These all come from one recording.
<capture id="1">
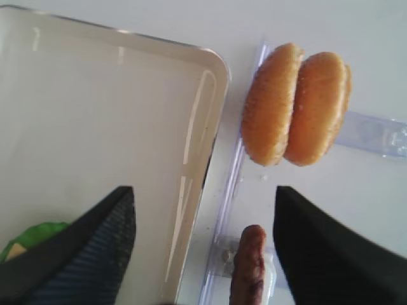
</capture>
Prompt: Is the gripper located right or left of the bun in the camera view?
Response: Left.

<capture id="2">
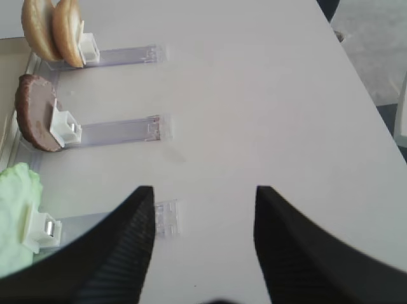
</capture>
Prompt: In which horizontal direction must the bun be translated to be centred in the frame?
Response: Right.

